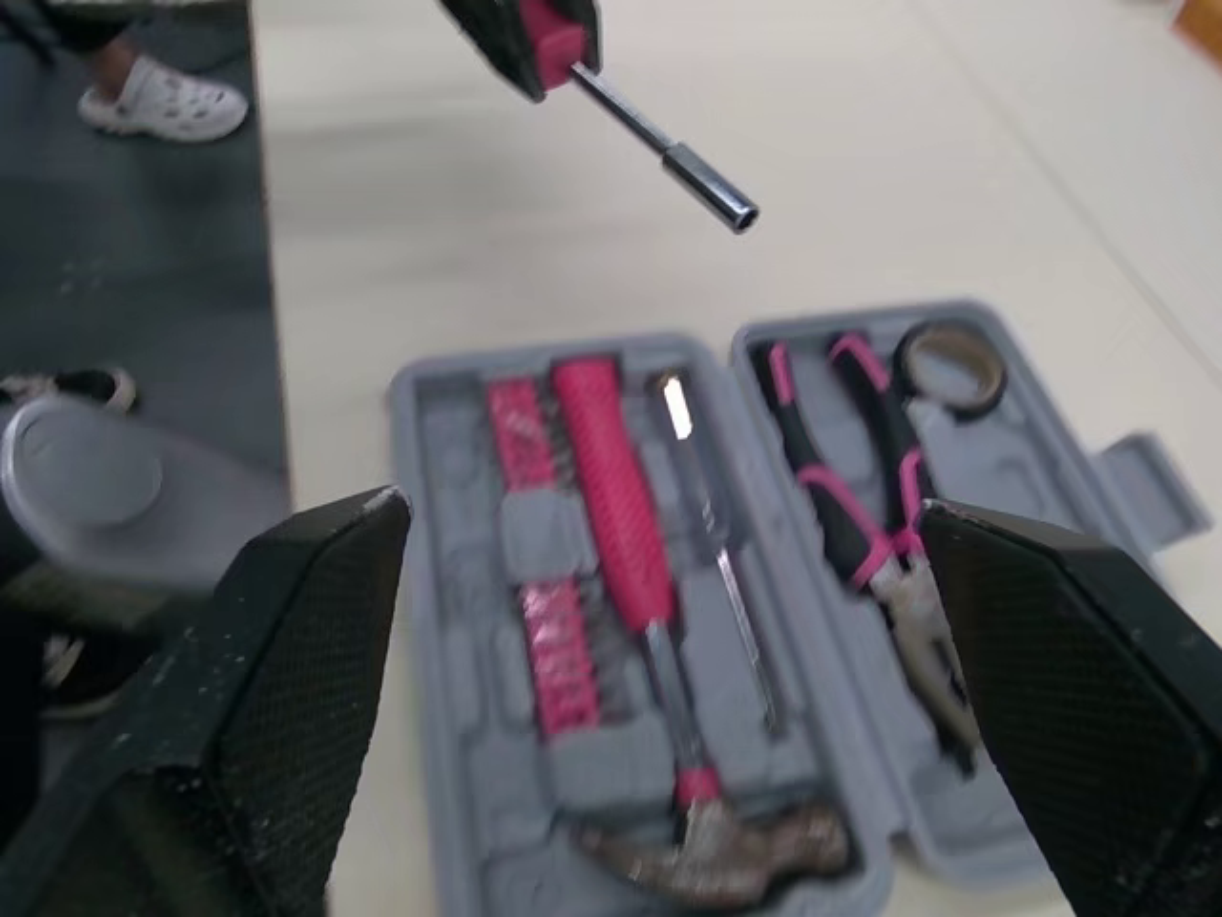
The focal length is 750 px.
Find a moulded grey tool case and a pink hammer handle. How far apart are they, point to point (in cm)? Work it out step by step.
Moulded grey tool case: at (510, 788), depth ≈ 20.8 cm
Pink hammer handle: at (617, 497), depth ≈ 24.9 cm
Offset in the image plane ≈ 8.5 cm
Depth offset = 24.9 - 20.8 = 4.1 cm
Total distance = √(offset in the image plane² + depth offset²) = √(8.5² + 4.1²) = 9.4 cm
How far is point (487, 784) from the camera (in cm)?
20.8
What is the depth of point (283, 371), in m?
0.287
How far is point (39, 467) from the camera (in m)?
0.300
